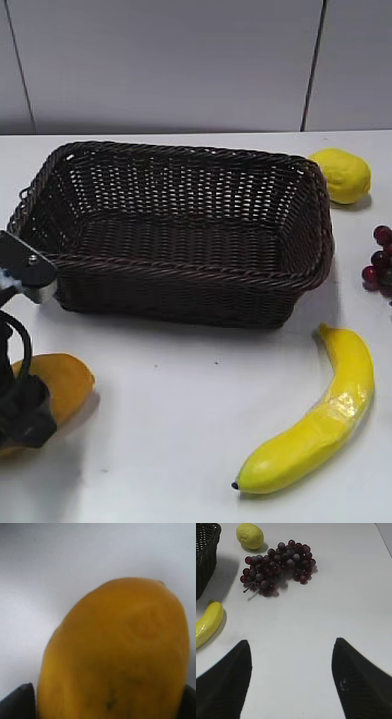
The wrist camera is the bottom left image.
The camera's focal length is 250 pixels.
lateral and vertical TCP move to the fruit at (106,697): right by 0.0 centimetres, up by 2.5 centimetres
the fruit at (106,697) depth: 8.1 centimetres
